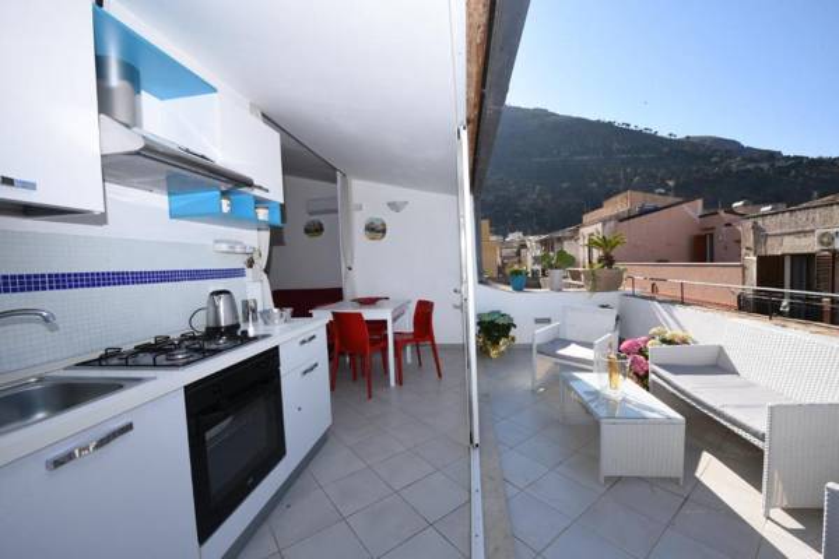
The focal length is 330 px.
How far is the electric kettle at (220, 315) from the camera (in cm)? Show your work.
Opposite edges: (222, 289), (222, 336)
Real span ≈ 26.1 cm
Apparent span = 336 - 289 = 47 px
Depth = focal length · real span / apparent span = 330 · 26.1 / 47 = 183.3 cm
